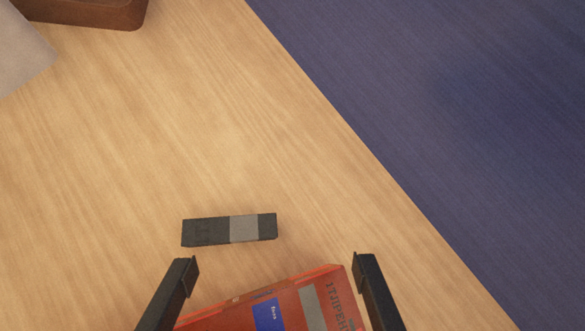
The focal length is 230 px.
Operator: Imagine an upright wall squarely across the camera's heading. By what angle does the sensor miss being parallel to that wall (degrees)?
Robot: 66
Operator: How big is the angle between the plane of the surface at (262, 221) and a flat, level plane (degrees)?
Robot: 0
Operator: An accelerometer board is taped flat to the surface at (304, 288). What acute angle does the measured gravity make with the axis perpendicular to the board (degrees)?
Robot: 0
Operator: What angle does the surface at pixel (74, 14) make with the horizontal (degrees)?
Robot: 90
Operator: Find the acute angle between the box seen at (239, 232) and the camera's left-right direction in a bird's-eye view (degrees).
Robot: 6
